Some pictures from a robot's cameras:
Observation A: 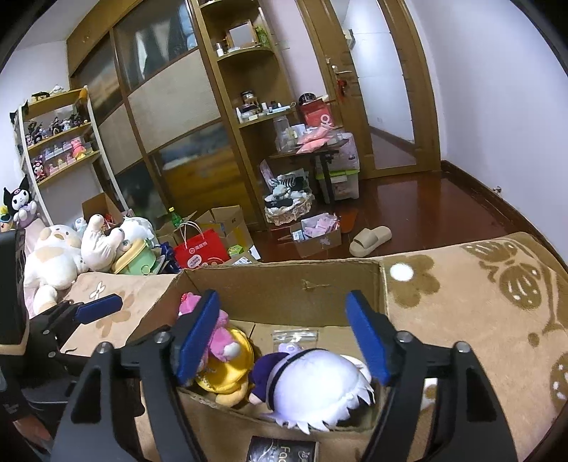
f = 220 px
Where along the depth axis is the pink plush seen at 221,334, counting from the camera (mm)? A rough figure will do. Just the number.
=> 199
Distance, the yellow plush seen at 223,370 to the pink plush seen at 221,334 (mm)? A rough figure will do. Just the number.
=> 45
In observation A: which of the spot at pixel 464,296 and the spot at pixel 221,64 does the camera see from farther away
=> spot at pixel 221,64
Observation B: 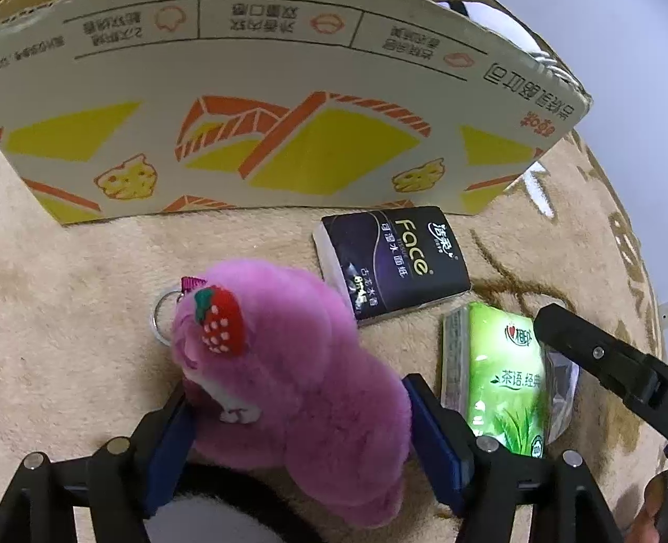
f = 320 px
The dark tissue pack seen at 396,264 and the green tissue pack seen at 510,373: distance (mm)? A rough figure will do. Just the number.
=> 68
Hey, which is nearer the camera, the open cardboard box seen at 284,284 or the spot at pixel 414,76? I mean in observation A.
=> open cardboard box seen at 284,284
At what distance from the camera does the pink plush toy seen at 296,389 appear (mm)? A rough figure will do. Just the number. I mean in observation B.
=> 83
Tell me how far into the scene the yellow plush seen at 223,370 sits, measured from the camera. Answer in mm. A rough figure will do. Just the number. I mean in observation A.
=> 198
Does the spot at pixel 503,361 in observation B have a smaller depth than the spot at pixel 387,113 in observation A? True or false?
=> true
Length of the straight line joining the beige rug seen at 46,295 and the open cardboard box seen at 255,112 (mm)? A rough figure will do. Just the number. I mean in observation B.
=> 120
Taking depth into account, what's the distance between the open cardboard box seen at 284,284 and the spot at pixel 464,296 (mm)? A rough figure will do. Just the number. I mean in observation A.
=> 240
